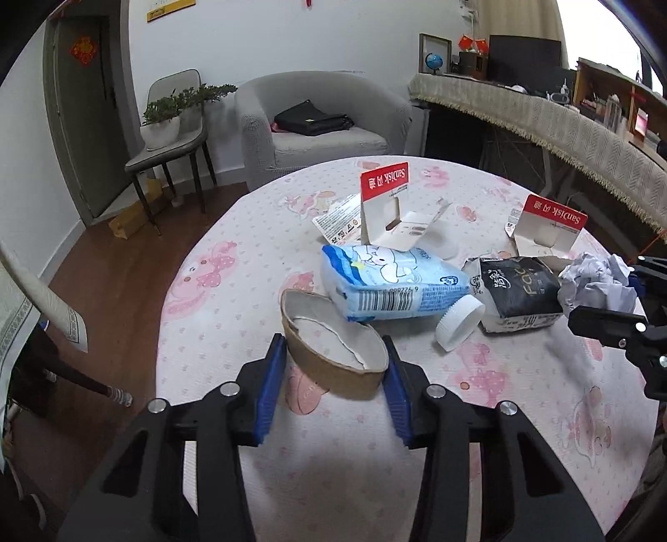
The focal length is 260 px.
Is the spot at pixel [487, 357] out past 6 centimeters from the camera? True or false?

True

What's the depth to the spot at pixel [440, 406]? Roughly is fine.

7 centimeters

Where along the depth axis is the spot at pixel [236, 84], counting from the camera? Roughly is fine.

108 centimeters

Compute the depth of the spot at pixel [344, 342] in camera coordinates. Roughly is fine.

12 centimeters

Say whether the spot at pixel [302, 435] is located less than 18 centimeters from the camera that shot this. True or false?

True

